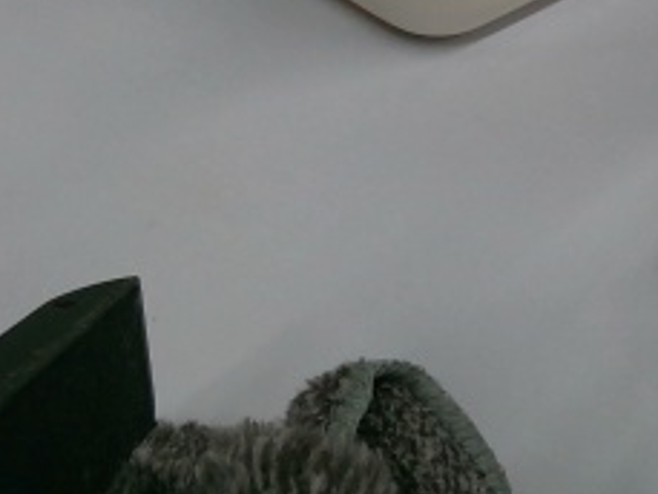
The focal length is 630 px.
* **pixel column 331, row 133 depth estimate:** 237 millimetres
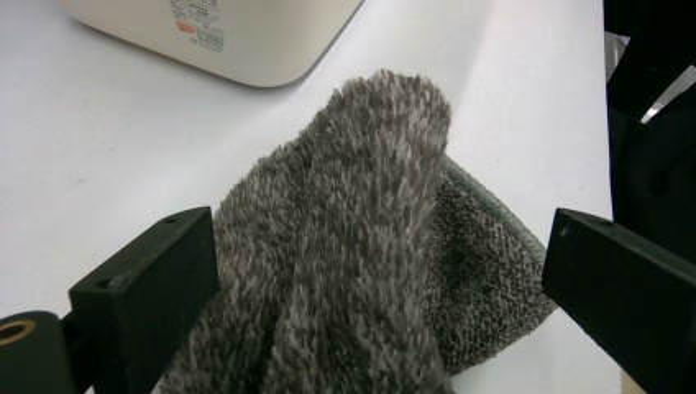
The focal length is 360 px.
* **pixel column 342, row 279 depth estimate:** 84 millimetres
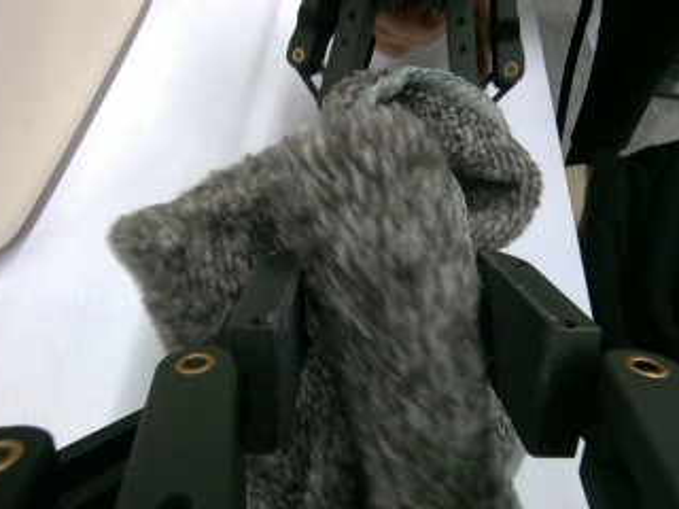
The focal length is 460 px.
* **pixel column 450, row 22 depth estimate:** 171 millimetres
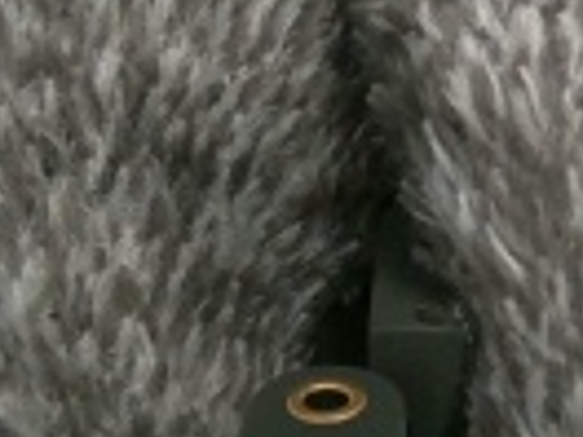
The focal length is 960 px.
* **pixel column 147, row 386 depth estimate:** 83 millimetres
